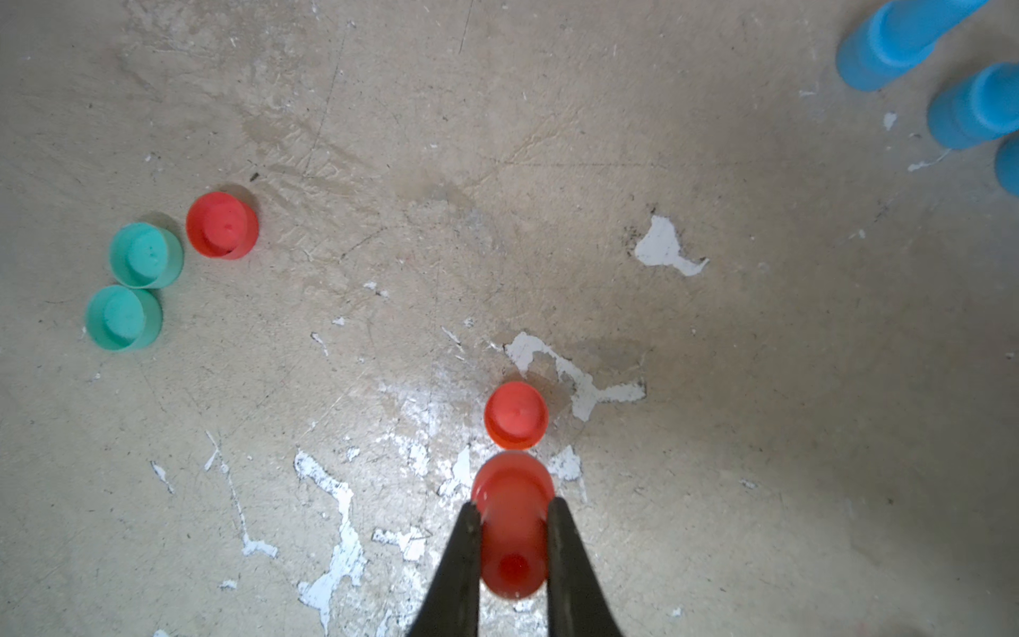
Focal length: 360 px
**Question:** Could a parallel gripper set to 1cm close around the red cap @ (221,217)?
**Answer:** No.

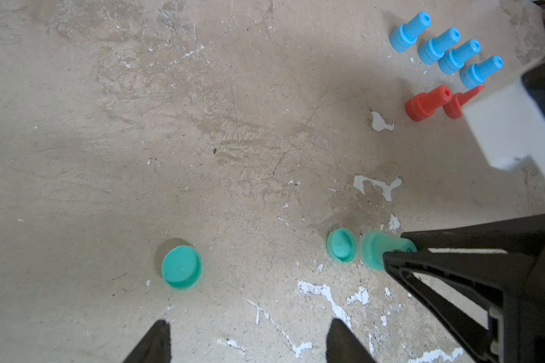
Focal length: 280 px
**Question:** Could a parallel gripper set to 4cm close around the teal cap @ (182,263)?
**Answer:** Yes.

